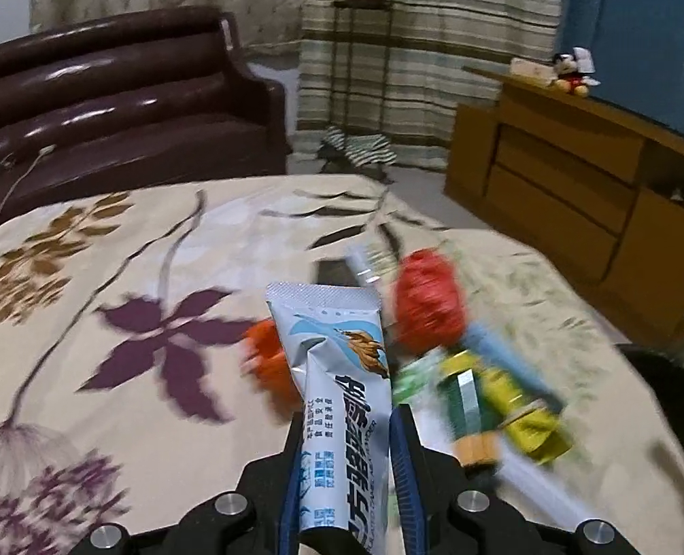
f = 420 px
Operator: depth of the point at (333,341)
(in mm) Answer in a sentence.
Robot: The z-distance from the camera to the point at (333,341) is 121mm.
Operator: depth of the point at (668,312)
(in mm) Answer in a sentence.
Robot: Along the camera's viewing axis, the point at (668,312) is 1014mm out.
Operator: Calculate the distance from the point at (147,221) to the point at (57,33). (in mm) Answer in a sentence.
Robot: Going straight from the point at (147,221) to the point at (57,33) covers 1944mm.
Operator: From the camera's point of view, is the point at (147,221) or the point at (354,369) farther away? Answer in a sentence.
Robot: For the point at (354,369) versus the point at (147,221), the deeper object is the point at (147,221).
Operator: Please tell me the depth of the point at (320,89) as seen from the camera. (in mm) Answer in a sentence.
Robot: From where the picture was taken, the point at (320,89) is about 2209mm away.
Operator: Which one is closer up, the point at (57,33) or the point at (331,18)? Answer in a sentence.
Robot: Of the two, the point at (57,33) and the point at (331,18), the one nearest the camera is the point at (57,33).
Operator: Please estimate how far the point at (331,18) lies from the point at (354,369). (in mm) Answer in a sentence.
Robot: A string stretched from the point at (331,18) to the point at (354,369) would measure 2385mm.
